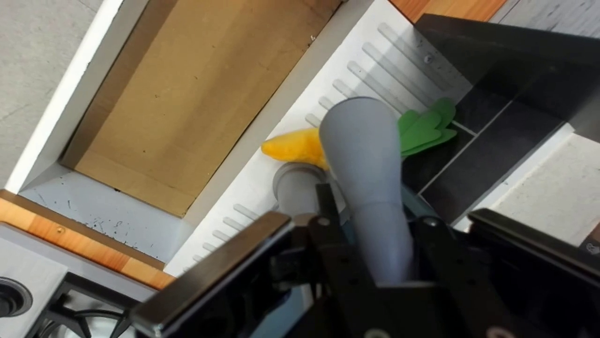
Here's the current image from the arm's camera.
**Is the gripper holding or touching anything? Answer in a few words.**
Can't tell for sure

**Is the surface at (492,118) at less than 10cm from the camera? Return JSON.**
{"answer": false}

**i need the depth for the surface at (542,105)
Use centimeters. Return JSON.**
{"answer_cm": 22.3}

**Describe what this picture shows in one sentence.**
A robot gripper is over a toy kitchen, with a grey faucet-like piece in front of it and a yellow-orange toy vegetable with green leaves on a white ridged surface.

**Need depth of the surface at (56,96) from the camera. Use centimeters. Return JSON.**
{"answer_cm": 27.7}

**How much more distant than the surface at (341,255) is the grey faucet seen at (363,166)? Use centimeters. Return JSON.**
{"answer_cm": 5.5}

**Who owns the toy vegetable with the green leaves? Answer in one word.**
Unknown

